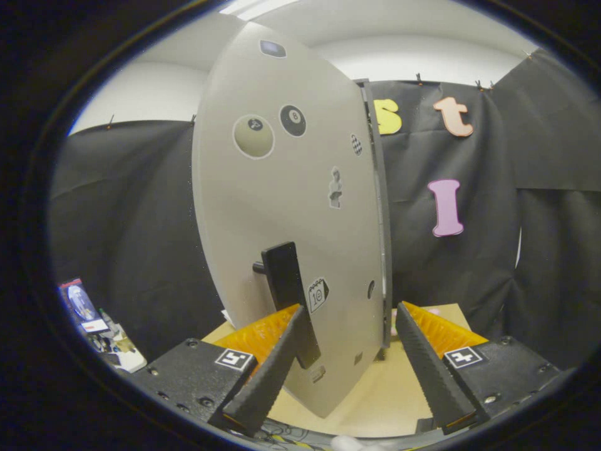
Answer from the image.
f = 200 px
How far off is the point at [457, 270] from the point at [454, 116]? (Unit: meters) 0.925 m.
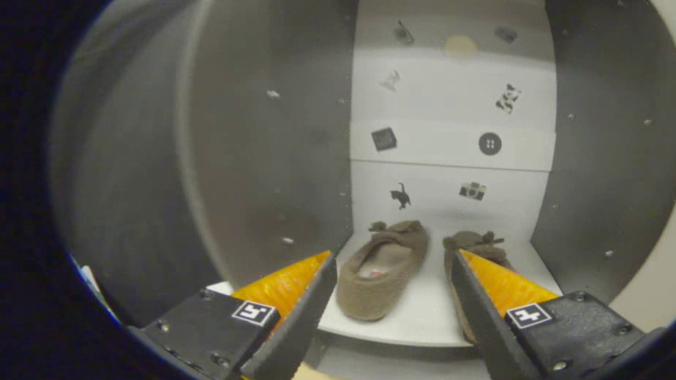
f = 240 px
How far off is the cabinet at pixel [262, 117] from the point at [312, 212]? (Unit: meters) 0.146 m.
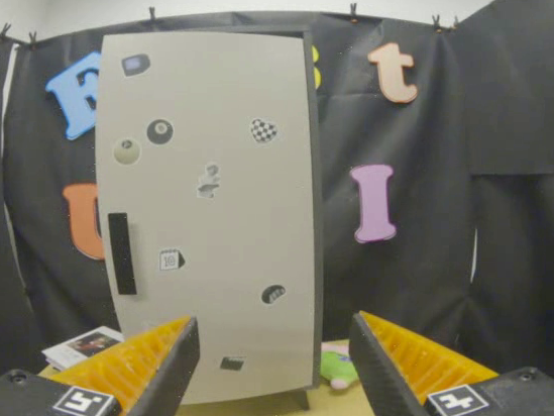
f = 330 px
How far off is the point at [47, 293] from the point at [42, 102]? (Unit: meters) 0.894 m.
